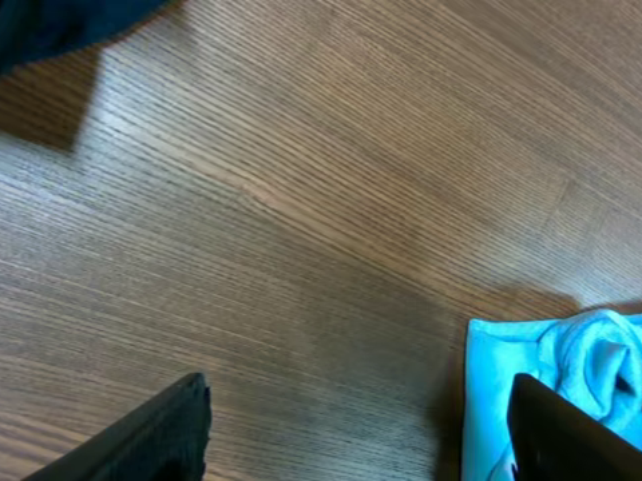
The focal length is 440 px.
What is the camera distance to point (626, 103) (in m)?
0.249

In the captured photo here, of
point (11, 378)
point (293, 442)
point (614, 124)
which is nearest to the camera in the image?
point (11, 378)

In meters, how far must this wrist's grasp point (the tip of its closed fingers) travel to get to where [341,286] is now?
0.125

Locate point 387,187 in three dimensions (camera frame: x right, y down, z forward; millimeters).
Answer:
(34, -27, 219)

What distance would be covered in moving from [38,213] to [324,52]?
14.1 cm

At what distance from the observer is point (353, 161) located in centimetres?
21.4

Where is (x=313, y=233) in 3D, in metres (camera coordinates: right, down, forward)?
(-0.003, -0.004, 0.213)

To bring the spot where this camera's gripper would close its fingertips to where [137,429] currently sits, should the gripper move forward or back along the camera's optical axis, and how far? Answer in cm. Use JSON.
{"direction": "back", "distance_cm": 2.4}

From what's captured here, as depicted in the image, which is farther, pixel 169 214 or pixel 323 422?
pixel 323 422

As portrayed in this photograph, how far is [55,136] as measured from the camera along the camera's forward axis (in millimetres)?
185

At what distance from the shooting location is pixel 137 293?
19.8cm

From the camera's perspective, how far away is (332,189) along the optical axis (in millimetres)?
213

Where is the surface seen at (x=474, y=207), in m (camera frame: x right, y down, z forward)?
(0.084, -0.018, 0.232)

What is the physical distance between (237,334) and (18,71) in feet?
0.455

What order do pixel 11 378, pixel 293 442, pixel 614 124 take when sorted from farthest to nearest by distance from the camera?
pixel 614 124 → pixel 293 442 → pixel 11 378

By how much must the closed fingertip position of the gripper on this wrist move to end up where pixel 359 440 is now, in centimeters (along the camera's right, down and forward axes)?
(1.2, 7.3, 13.6)

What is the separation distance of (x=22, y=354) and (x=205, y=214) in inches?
3.67

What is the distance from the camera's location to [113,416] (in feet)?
0.659

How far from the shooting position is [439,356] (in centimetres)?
23.6

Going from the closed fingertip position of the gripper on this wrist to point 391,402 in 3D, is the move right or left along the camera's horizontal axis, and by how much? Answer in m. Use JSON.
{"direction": "right", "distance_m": 0.030}

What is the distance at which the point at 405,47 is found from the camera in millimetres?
214

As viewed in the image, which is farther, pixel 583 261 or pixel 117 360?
pixel 583 261

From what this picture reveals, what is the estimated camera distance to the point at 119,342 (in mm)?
198

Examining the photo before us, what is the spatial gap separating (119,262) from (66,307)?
0.028m

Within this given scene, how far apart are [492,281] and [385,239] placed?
7.1cm

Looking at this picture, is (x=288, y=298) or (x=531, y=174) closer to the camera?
(x=288, y=298)

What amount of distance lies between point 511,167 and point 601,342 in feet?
0.391
